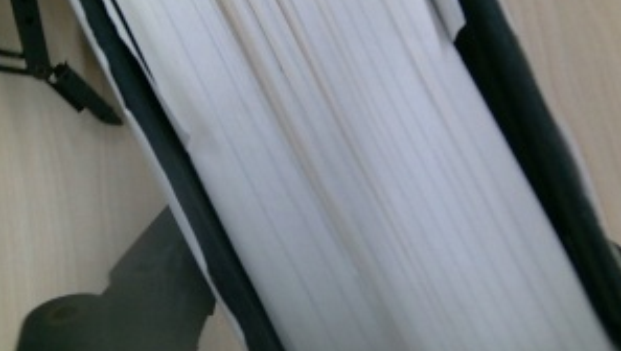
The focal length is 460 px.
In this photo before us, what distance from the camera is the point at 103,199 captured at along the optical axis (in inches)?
10.31

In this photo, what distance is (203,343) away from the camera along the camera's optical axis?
9.66 inches

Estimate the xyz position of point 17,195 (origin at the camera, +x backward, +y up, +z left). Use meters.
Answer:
(-0.260, -0.011, 0.167)

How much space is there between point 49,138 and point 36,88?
1.30 inches

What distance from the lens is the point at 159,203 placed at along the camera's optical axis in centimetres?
26.2

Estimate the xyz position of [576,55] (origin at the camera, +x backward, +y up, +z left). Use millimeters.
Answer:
(-289, 77, -169)

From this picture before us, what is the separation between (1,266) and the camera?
25.1cm

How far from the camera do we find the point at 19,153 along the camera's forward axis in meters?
0.27

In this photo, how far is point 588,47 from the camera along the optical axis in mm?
290

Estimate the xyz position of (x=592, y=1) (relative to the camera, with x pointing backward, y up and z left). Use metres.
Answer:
(-0.298, 0.114, -0.185)

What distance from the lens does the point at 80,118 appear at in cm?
27.1

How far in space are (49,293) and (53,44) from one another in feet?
0.49

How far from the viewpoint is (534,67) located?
285 millimetres

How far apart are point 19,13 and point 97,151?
0.266 feet

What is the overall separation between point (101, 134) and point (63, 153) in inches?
0.93

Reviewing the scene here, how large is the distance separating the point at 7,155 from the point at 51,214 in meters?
0.04

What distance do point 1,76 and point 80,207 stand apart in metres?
0.10

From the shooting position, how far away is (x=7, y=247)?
25.3 cm
